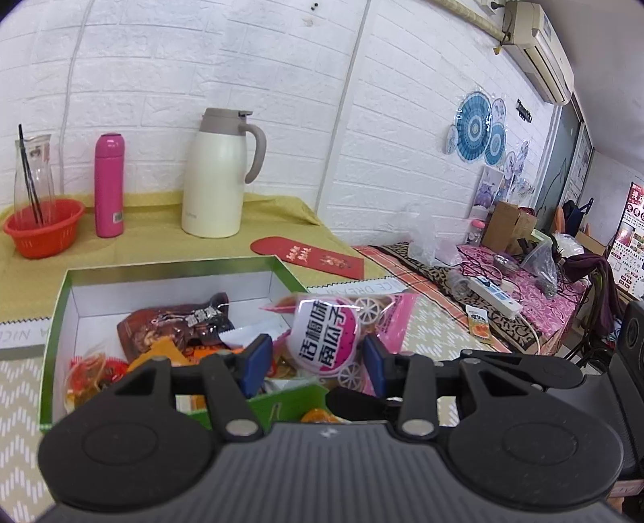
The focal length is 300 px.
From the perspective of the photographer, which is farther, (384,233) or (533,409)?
(384,233)

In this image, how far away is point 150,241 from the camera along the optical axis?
50.0 centimetres

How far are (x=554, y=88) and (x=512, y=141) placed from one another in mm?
466

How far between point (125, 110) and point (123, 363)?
0.509 m

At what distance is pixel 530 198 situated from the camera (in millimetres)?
1739

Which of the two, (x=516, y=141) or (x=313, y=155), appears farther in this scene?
(x=516, y=141)

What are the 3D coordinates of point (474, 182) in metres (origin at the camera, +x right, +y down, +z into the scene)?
(0.657, -0.392, 1.239)

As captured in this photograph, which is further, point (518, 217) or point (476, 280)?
point (518, 217)

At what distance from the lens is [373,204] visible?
951 millimetres

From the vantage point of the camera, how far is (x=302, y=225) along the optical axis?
2.494ft

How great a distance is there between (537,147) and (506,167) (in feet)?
1.669

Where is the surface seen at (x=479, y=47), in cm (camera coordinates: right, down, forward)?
(59.7, -89.3, 86.3)

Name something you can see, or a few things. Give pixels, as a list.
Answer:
- green box (56, 322)

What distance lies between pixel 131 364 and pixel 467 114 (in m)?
1.283

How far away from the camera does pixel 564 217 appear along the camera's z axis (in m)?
2.253

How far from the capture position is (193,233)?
0.564m

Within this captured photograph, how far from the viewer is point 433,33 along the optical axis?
732 millimetres

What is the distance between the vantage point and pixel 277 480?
0.138ft
